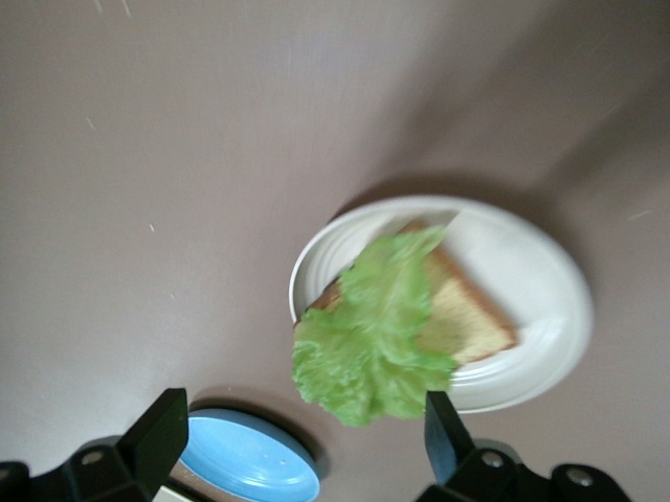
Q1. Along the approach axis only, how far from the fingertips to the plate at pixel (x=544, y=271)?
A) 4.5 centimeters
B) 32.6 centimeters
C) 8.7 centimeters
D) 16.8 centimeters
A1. C) 8.7 centimeters

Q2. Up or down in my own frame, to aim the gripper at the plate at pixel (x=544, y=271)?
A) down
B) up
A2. B) up

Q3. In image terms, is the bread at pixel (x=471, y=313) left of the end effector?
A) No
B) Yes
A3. A) No

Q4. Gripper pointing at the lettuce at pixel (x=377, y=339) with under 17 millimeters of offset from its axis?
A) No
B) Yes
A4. A) No

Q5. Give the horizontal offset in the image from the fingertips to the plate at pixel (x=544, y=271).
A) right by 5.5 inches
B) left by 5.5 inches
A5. A) right by 5.5 inches

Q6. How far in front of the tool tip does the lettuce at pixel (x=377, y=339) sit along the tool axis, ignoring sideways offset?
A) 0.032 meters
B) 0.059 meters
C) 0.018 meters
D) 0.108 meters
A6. D) 0.108 meters

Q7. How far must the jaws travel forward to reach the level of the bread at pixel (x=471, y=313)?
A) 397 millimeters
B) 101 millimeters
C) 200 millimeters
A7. B) 101 millimeters

